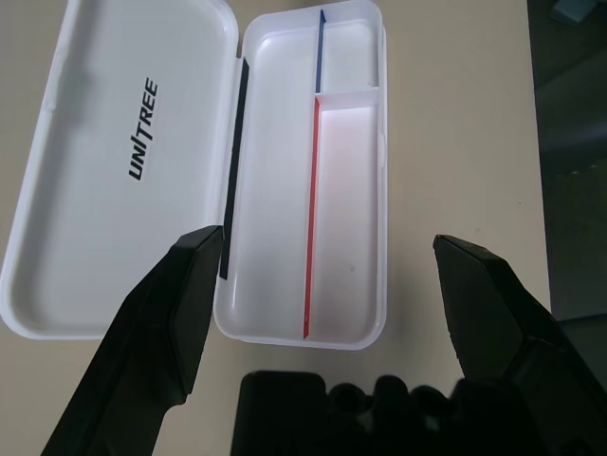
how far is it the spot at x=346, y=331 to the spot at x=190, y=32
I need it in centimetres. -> 18.8 centimetres.
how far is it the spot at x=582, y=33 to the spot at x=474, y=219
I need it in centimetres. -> 103.0 centimetres.
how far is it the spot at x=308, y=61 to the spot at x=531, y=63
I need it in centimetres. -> 12.4 centimetres.
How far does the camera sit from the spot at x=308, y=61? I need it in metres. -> 0.230 metres.
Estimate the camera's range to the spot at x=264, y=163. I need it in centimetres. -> 21.8 centimetres.
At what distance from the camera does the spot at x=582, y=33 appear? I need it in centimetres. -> 89.4 centimetres.
